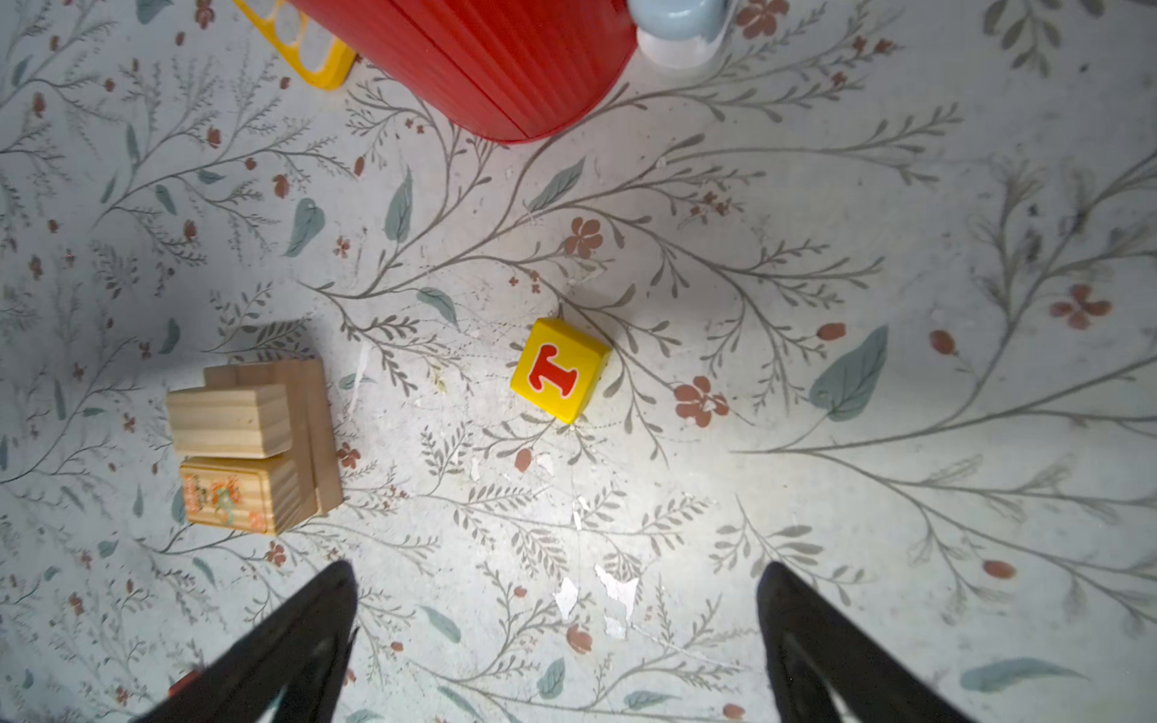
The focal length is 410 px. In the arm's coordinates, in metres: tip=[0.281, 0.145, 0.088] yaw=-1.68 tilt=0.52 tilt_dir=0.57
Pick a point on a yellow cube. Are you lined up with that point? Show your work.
Yellow cube: at (564, 355)
Where the gripper would land: (618, 468)
Error right in the image ~ -0.017 m
Error up in the image ~ 0.045 m
Image right, in the arm's axes = (cos(yaw), sin(yaw)) = (cos(-1.68), sin(-1.68)) = (-0.109, -0.994)
Image up, in the arm's axes = (-sin(yaw), cos(yaw)) = (0.994, -0.109)
Move = error right * image right + error up * image up = -0.017 * (-0.109, -0.994) + 0.045 * (0.994, -0.109) = (0.047, 0.012) m
Goal = tip + move = (0.281, 0.145) + (0.047, 0.012) = (0.328, 0.157) m
Length of the move = sqrt(0.047**2 + 0.012**2) = 0.049 m
Lined up (within 0.02 m)? 0.049 >= 0.02, so no
